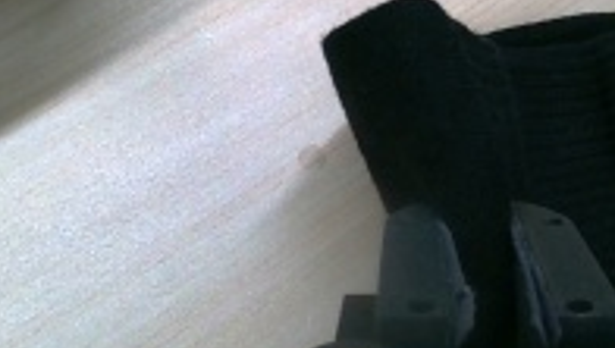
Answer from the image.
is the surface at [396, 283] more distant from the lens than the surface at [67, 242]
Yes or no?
no
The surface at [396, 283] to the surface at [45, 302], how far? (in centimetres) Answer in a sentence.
The estimated distance from the surface at [45, 302] to the surface at [396, 283] is 8.9 cm.
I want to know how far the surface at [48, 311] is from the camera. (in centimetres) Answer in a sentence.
The range from the camera to the surface at [48, 311] is 14.2 cm.
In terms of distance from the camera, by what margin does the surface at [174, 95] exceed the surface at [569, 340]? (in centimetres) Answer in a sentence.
The range offset of the surface at [174, 95] beyond the surface at [569, 340] is 8.7 cm.
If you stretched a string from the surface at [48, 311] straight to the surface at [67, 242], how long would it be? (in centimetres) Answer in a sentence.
The direct distance between the surface at [48, 311] and the surface at [67, 242] works out to 1.4 cm.
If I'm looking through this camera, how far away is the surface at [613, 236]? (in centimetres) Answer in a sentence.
The camera depth at the surface at [613, 236] is 14.1 cm.
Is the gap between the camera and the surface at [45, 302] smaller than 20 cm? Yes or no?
yes
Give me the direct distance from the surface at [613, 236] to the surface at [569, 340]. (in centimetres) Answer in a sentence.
The actual distance between the surface at [613, 236] and the surface at [569, 340] is close to 8.0 cm.
